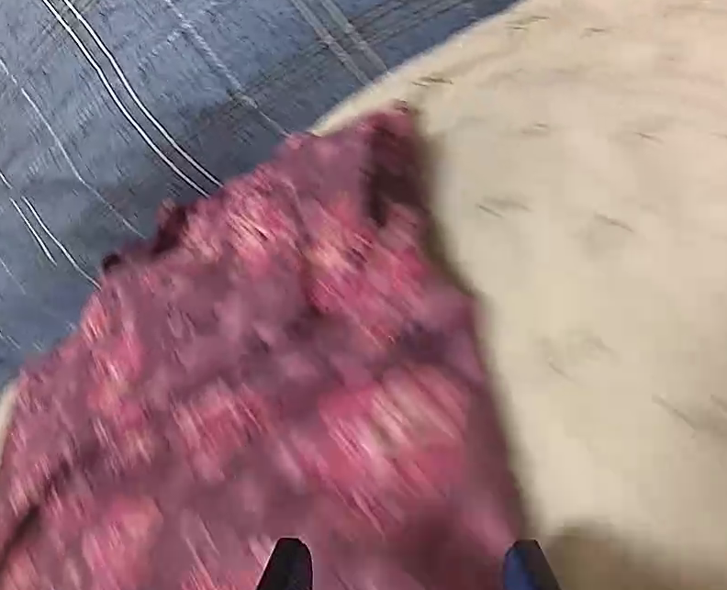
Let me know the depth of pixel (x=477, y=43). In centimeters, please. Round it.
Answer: 31 cm.
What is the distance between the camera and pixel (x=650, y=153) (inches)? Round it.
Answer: That's 7 in.
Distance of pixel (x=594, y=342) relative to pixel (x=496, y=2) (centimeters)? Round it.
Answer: Just about 27 cm.
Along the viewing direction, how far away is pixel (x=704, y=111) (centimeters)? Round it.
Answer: I'd say 17 cm.
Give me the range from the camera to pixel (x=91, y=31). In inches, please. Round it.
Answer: About 14 in from the camera.
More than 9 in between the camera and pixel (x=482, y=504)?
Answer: no
